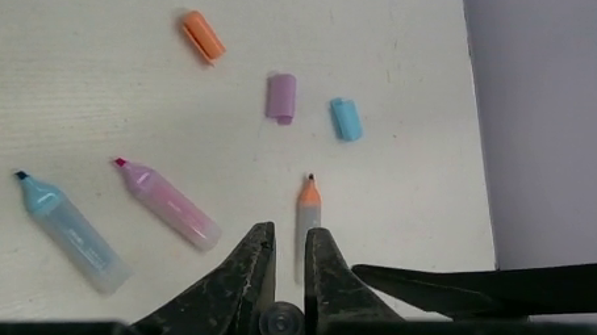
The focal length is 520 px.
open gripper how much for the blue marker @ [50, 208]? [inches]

0.9

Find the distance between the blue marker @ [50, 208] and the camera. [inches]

13.3

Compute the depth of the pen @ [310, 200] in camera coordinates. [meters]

0.503

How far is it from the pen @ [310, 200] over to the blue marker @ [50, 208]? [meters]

0.238

